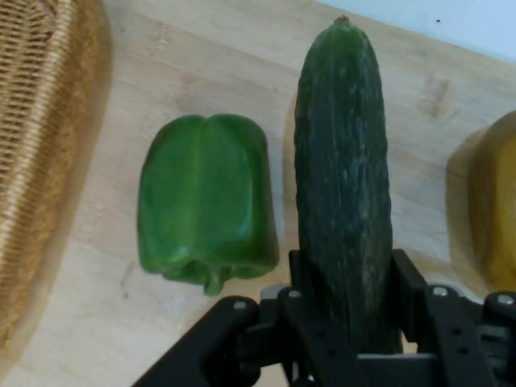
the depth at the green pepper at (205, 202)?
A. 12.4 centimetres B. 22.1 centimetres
B
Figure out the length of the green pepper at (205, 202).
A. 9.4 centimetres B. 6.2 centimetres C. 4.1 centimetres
A
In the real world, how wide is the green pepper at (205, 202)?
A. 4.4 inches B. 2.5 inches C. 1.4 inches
B
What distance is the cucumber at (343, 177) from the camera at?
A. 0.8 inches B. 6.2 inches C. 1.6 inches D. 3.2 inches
B
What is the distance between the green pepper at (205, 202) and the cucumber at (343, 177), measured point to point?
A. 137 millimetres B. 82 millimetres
B
